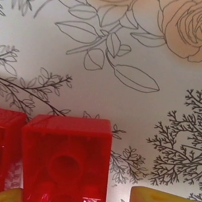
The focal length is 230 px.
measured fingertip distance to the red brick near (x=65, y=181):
13 mm
